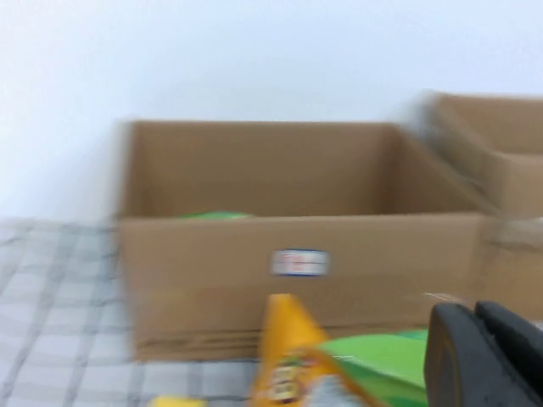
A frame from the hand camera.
The distance from the camera to the surface at 291,331 comes out to 36.6 cm.
In this photo, of the surface at 117,164 and the green bag located at 381,365, the more distant one is the surface at 117,164.
In camera coordinates, the surface at 518,393 has a depth of 7.3 cm.
The distance from the camera to the surface at 167,58 is 54.6 cm.
The surface at 52,32 appears at a camera distance of 52.1 cm.
The distance from the camera to the surface at 270,145 is 58.2 cm.
The estimated depth of the surface at 16,289 from the camera is 53.0 cm.
